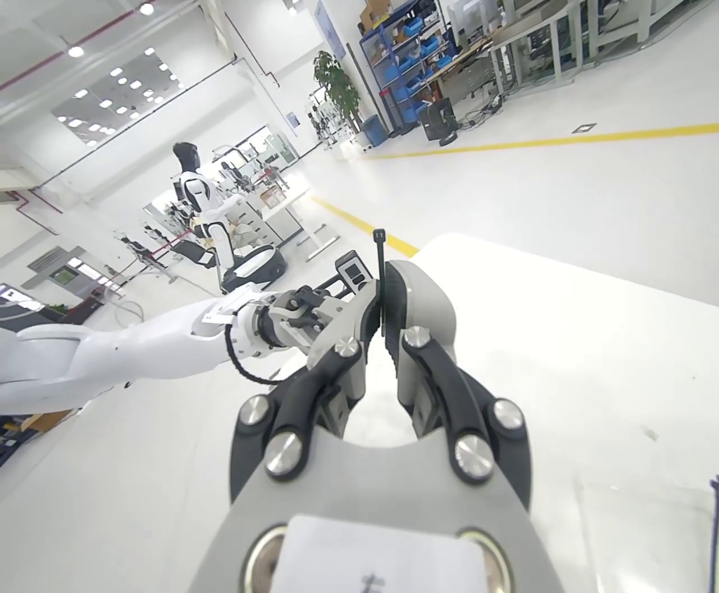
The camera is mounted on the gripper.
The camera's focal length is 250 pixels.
- the surface at (505, 278) z distance from camera: 1.6 feet.
- the surface at (452, 219) depth estimate: 6.6 feet.
- closer to camera (the surface at (675, 81) vs the surface at (310, 251)): The surface at (675, 81).
- extra camera distance the surface at (582, 231) compared to the surface at (478, 297): 2.8 feet.
- camera depth of the surface at (633, 33): 7.8 feet.
- spatial distance the surface at (633, 33) to the surface at (310, 251): 12.8 feet.
